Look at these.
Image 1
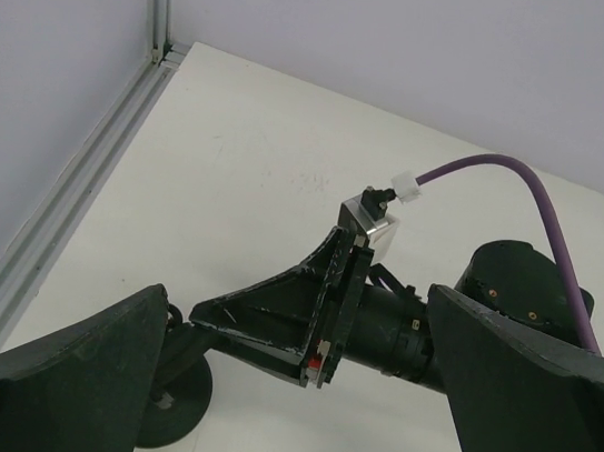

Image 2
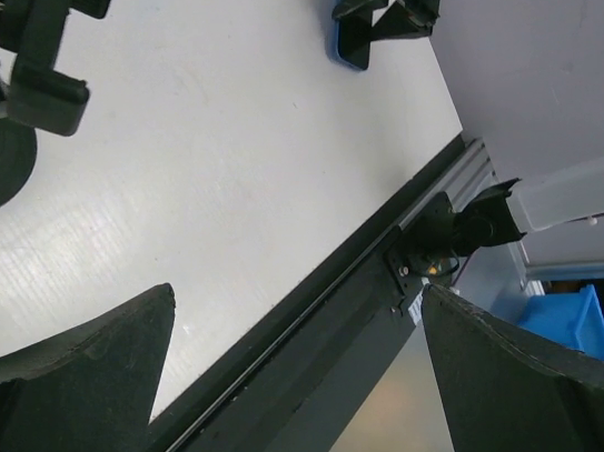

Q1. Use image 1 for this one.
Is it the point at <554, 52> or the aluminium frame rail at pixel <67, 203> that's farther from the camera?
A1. The point at <554, 52> is more distant.

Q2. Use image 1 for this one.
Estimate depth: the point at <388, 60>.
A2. Approximately 75.7 cm.

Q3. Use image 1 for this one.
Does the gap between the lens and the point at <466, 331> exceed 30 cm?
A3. nope

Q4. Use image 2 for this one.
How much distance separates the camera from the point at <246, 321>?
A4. It's about 41.7 cm away.

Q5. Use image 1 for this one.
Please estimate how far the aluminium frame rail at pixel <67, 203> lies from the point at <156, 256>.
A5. Just about 15.6 cm.

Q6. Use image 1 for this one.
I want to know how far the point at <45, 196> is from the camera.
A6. Its depth is about 56.9 cm.

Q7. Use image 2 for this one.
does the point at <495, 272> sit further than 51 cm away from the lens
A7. yep

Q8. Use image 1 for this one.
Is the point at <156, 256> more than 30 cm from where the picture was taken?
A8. yep

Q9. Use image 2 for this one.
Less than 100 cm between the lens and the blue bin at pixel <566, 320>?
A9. yep

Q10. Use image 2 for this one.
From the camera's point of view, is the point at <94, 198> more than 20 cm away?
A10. yep

